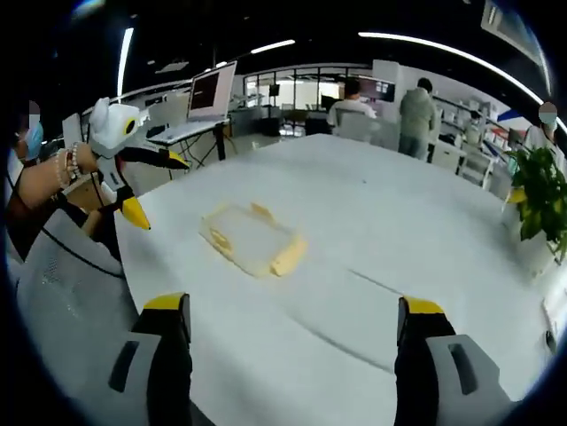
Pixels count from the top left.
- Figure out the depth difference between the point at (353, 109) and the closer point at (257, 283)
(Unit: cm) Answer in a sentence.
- The depth of the point at (353, 109) exceeds that of the point at (257, 283) by 173.2cm.
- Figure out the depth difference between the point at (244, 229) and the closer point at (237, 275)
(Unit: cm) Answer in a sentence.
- The depth of the point at (244, 229) exceeds that of the point at (237, 275) by 8.3cm.
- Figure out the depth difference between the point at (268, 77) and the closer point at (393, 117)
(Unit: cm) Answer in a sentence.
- The depth of the point at (268, 77) exceeds that of the point at (393, 117) by 116.7cm.
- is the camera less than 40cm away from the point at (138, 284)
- yep
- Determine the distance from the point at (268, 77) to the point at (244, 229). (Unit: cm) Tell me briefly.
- Straight-line distance, the point at (268, 77) to the point at (244, 229): 545.9cm.
